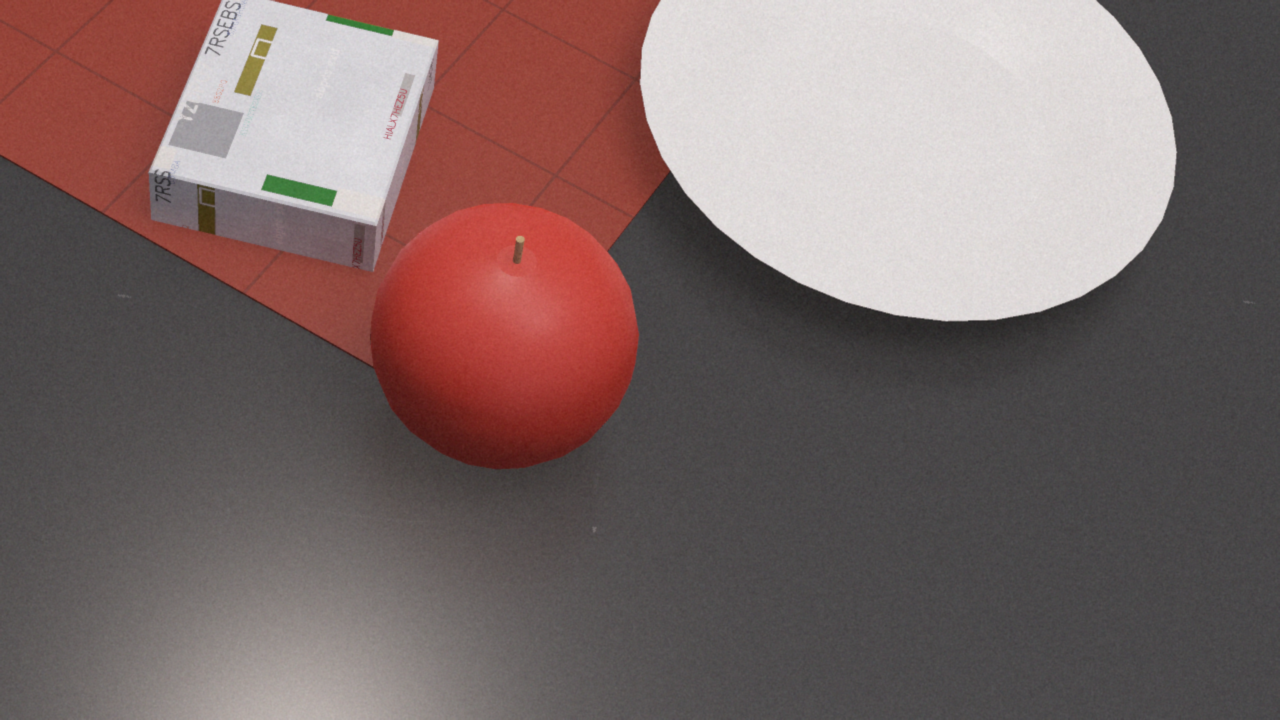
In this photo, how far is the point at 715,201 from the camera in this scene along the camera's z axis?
29.21 inches

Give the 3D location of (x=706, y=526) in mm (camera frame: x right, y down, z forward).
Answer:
(21, 52, 688)

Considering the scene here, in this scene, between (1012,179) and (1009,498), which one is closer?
(1009,498)

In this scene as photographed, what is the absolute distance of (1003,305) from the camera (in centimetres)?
73.3

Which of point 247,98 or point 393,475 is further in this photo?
point 247,98

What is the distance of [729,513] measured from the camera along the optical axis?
69.2cm

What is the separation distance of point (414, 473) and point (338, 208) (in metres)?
0.09

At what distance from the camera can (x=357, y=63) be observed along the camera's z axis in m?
0.74

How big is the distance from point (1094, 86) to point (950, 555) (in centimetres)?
20.9

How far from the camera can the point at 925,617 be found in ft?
2.23

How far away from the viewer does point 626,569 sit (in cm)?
67.5

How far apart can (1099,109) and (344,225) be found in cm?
28.3

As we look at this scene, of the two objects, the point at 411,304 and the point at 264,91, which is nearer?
the point at 411,304

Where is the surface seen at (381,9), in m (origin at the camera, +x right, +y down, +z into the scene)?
(-0.094, -0.127, 0.795)

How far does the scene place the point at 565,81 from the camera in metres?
0.79

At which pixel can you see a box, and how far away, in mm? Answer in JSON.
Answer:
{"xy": [294, 131], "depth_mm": 722}

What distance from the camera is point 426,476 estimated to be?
0.68 m

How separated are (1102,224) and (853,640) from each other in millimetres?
189
